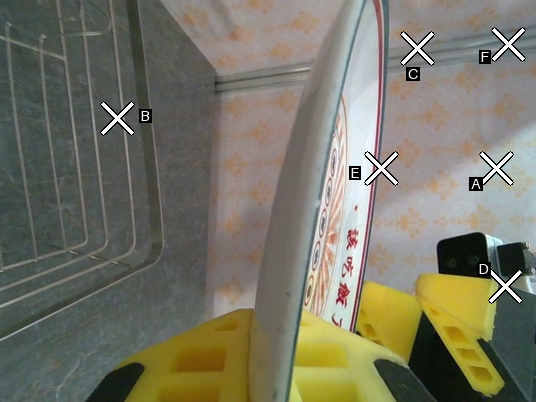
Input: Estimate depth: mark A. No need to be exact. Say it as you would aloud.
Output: six hundred twelve millimetres
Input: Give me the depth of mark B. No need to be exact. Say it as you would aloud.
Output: four hundred forty-two millimetres
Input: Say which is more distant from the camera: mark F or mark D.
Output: mark F
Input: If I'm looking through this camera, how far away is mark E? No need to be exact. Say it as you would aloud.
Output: six hundred seventy-seven millimetres
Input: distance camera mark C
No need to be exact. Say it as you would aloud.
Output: six hundred fifty-three millimetres
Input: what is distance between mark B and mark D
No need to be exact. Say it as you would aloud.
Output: four hundred fifty-one millimetres
